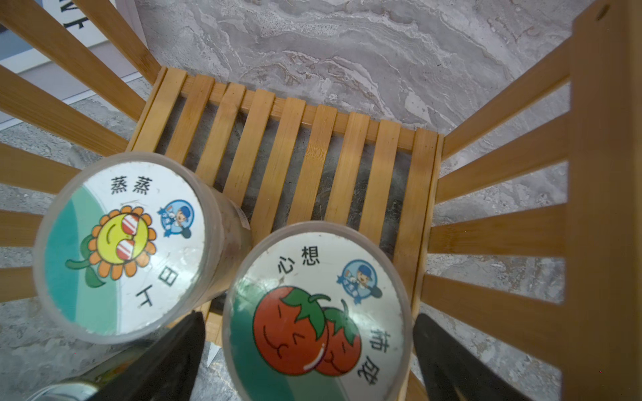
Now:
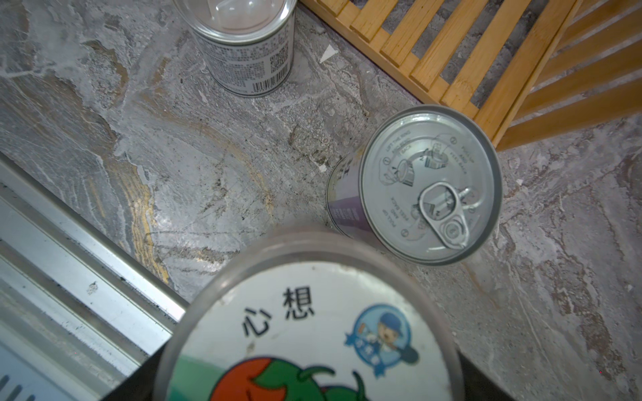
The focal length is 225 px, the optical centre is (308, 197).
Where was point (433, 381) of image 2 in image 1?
moved
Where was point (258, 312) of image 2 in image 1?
moved
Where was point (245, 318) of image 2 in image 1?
moved
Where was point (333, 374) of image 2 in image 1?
moved
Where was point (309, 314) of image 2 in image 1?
moved
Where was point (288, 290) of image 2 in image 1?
moved
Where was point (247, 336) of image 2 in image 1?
moved
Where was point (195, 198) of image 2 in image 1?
out of view
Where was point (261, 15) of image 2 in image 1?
out of view
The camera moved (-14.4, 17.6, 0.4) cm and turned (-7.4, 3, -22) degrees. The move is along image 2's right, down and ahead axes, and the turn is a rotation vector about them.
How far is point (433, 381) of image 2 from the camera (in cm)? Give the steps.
In image 1: it moved, so can't triangulate
Depth by eye ≈ 6.2 cm
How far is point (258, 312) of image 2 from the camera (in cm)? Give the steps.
In image 1: it moved, so can't triangulate
Depth by eye ≈ 6.0 cm
